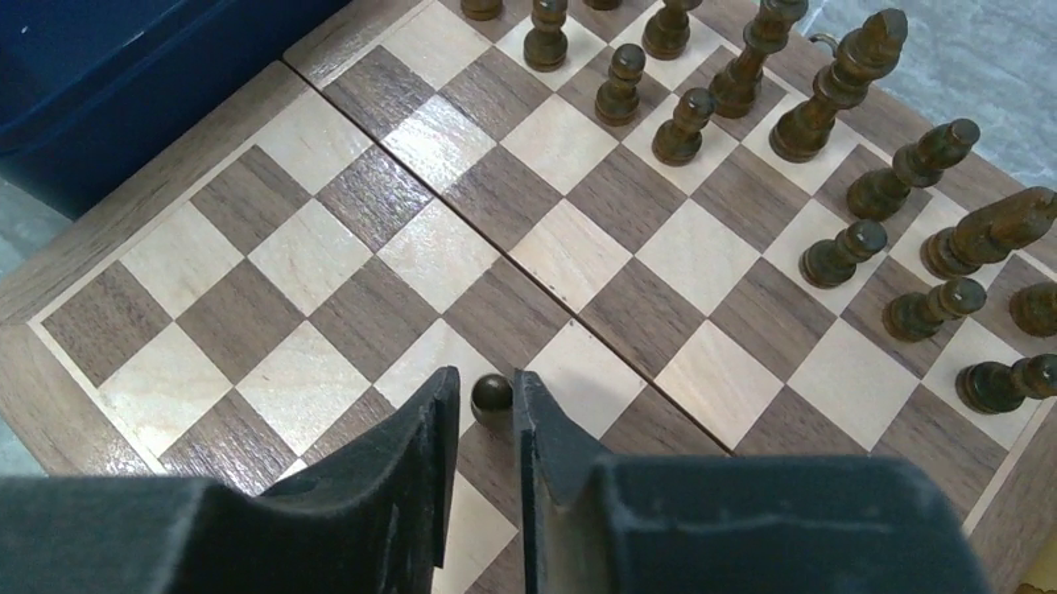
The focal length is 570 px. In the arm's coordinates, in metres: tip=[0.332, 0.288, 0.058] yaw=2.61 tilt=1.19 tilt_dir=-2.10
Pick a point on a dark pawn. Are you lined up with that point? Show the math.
Dark pawn: pixel (996, 386)
Going straight down, the gripper lands at: (487, 400)
Gap right in the picture ≈ 0.149 m
Gap up in the picture ≈ 0.004 m
Picture right, in the arm's axes = (cos(yaw), sin(yaw)) = (cos(2.61), sin(2.61)) = (-0.862, 0.507)
Picture up, in the arm's axes = (-sin(yaw), cos(yaw)) = (-0.507, -0.862)
Move = gap right · picture right + gap up · picture up = 0.149 · (-0.862, 0.507) + 0.004 · (-0.507, -0.862) = (-0.130, 0.072) m
Goal = tip + move = (0.332, 0.288) + (-0.130, 0.072) = (0.202, 0.360) m
Distance to move = √((-0.130)² + 0.072²) = 0.149 m
Lined up (within 0.02 m)? 0.149 ≥ 0.02, so no
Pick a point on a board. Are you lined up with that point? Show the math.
Board: pixel (401, 221)
Going straight down, the gripper lands at: (487, 400)
Gap right in the picture ≈ -0.030 m
Gap up in the picture ≈ 0.060 m
Picture right, in the arm's axes = (cos(yaw), sin(yaw)) = (cos(2.61), sin(2.61)) = (-0.862, 0.507)
Picture up, in the arm's axes = (-sin(yaw), cos(yaw)) = (-0.507, -0.862)
Move = gap right · picture right + gap up · picture up = -0.030 · (-0.862, 0.507) + 0.060 · (-0.507, -0.862) = (-0.005, -0.067) m
Goal = tip + move = (0.332, 0.288) + (-0.005, -0.067) = (0.327, 0.221) m
Distance to move = √((-0.005)² + (-0.067)²) = 0.067 m
Lined up (within 0.02 m)? 0.067 ≥ 0.02, so no
